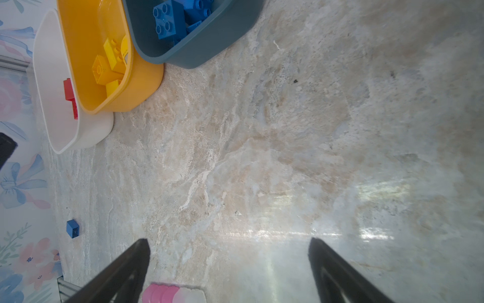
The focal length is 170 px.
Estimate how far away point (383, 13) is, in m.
0.14
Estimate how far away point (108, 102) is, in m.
0.24
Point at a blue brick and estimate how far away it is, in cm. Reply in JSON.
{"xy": [169, 14], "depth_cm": 19.7}
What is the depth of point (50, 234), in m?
0.61
